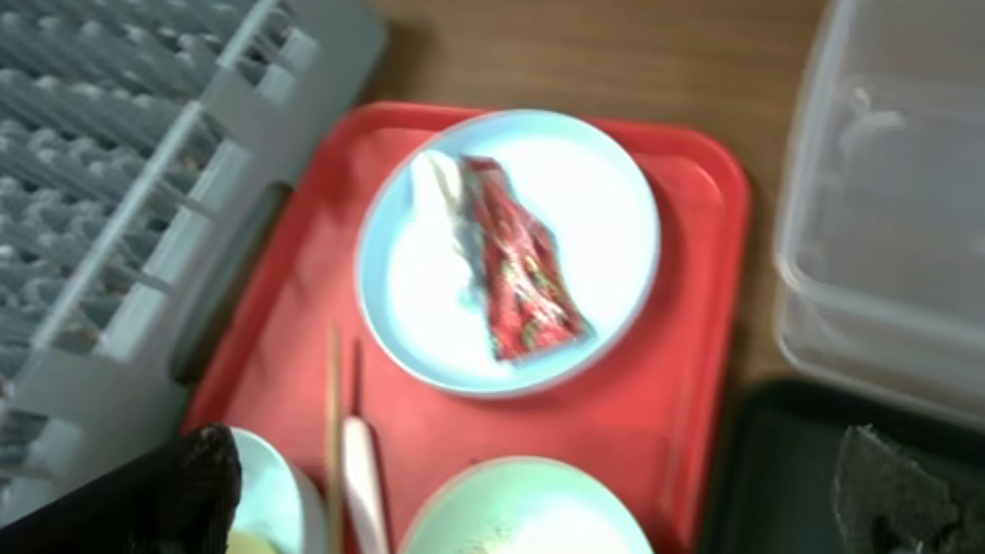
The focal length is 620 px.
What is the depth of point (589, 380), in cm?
34.2
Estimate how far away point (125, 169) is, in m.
0.48
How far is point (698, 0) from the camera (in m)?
0.45
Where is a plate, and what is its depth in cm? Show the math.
Pixel: (524, 518)
Opposite edges: (418, 516), (631, 516)
Size in pixels = 631 - 418 = 213 px
True size ≈ 9.8 cm
Distance from the camera = focal length * true size / size in pixels = 620 * 9.8 / 213 = 28.5 cm
